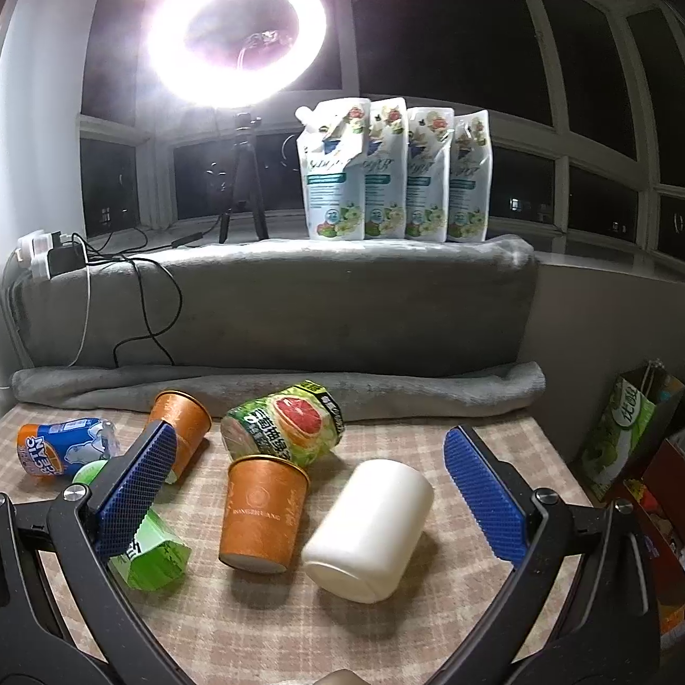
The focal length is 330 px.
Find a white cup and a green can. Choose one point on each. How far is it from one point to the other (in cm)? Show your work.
White cup: at (357, 555), depth: about 16.2 cm
Green can: at (295, 424), depth: about 28.0 cm
Difference across the image: about 6.8 cm
Depth difference = 28.0 - 16.2 = 11.8 cm
Total distance = sqrt(difference across the image^2 + depth difference^2) = sqrt(6.8^2 + 11.8^2) = 13.6 cm
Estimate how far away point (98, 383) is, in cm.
40.3
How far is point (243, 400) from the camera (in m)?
0.388
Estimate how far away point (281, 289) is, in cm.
37.9
